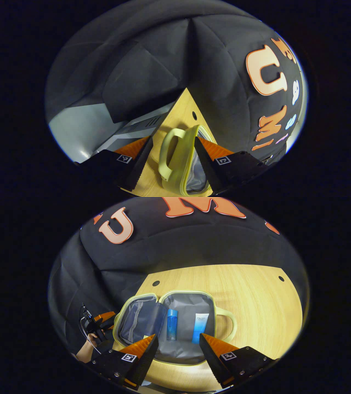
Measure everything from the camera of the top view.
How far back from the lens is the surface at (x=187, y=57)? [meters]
I'd estimate 0.388 meters.
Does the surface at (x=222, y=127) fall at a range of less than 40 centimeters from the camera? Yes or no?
No.
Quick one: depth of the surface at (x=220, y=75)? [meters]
About 0.394 meters.
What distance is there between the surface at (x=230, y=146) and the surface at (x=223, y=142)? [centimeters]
Straight line: 9.7 centimeters.
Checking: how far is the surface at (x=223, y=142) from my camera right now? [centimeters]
I'd estimate 55.6 centimeters.
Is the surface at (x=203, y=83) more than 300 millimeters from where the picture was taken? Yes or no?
Yes.
